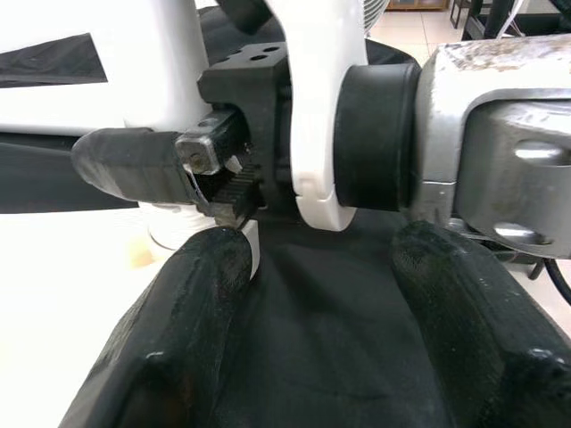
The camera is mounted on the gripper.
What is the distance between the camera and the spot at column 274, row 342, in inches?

6.5 in.

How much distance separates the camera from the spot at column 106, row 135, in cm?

12.5 cm.

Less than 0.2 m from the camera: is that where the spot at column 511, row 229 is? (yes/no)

Yes.

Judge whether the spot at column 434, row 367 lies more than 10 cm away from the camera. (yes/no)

No.

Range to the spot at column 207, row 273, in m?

0.072 m.

